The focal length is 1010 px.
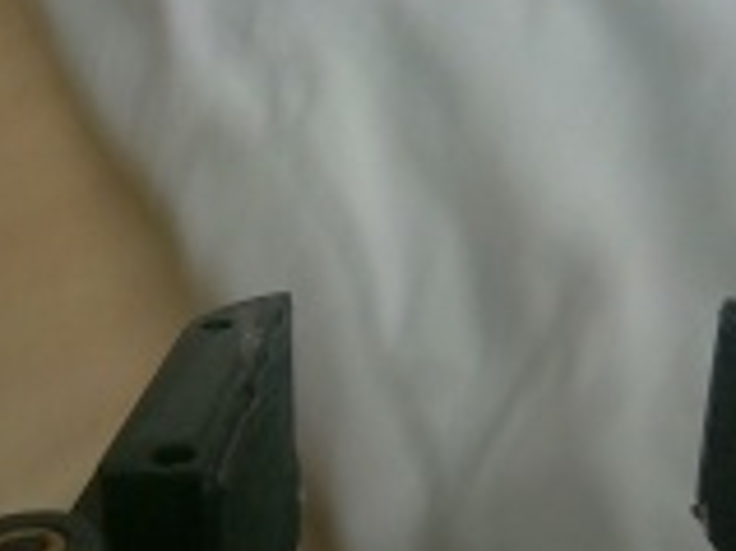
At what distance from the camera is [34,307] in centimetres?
17.7

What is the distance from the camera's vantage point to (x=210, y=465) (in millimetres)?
75

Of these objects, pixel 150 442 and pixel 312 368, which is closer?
pixel 150 442

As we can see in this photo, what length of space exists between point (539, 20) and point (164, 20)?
0.256 ft

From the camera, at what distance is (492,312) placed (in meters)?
0.178

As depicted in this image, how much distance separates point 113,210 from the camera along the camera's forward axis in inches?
7.47

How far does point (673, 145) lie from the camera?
0.198 metres

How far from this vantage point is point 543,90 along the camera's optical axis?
0.663 ft

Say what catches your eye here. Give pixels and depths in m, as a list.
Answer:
- white dress [729, 141]: 0.198 m

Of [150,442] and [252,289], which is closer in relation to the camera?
[150,442]

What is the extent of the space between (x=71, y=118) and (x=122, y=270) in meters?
0.038

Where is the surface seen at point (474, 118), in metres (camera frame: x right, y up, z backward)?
(0.021, 0.030, -0.198)

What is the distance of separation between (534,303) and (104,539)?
0.381 ft

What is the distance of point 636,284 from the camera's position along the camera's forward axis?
0.582 ft

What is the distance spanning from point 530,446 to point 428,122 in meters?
0.070

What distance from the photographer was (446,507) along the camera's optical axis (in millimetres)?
157

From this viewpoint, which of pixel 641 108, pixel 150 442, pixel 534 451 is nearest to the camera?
pixel 150 442

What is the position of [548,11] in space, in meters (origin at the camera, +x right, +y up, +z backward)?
(0.038, 0.055, -0.215)
